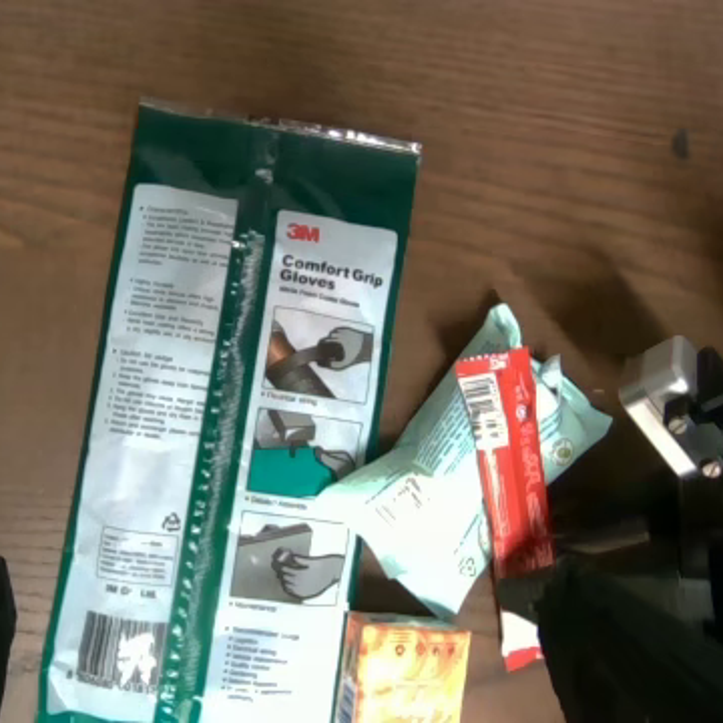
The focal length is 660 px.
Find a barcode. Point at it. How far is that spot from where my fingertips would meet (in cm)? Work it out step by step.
Where the fingertips would meet: at (266, 593), depth ≈ 9.5 cm
Barcode: at (121, 641), depth ≈ 27.9 cm
Ahead = object depth - fingertip depth = 27.9 - 9.5 = 18.4 cm
Right of the fingertips ≈ -6.4 cm
Down from the fingertips ≈ 8.6 cm
Total distance = sqrt(ahead^2 + right^2 + down^2) = sqrt(18.4^2 + (-6.4)^2 + 8.6^2) = 21.3 cm
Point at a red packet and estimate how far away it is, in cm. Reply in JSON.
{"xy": [497, 378], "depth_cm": 28.8}
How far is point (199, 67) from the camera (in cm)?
31.8
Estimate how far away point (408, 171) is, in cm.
31.8
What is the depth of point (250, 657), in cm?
28.5
